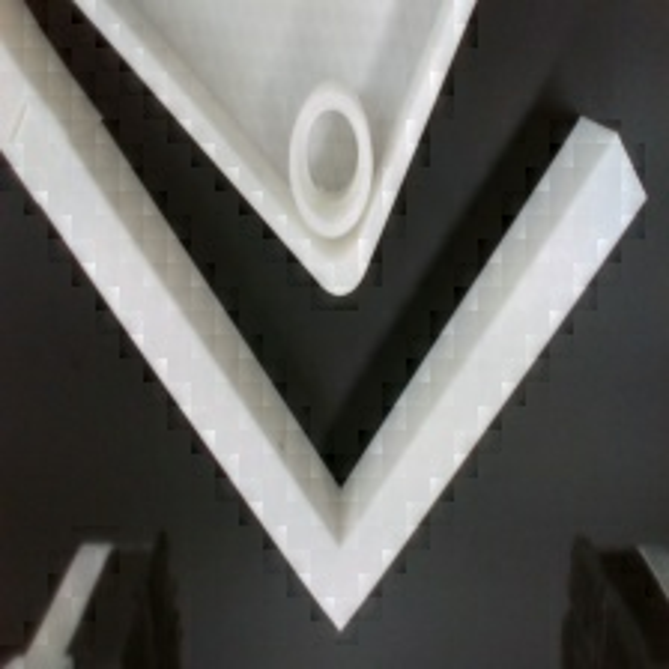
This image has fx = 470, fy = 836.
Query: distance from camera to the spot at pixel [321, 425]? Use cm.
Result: About 24 cm from the camera.
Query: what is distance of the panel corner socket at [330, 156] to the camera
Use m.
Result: The camera is 0.21 m from the panel corner socket at [330, 156].
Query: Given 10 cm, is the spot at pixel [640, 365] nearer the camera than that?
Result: no
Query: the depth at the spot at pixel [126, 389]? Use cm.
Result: Depth: 24 cm.
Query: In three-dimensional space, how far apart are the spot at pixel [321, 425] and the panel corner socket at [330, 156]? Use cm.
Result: The distance is about 8 cm.
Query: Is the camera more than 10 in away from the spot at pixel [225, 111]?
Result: no
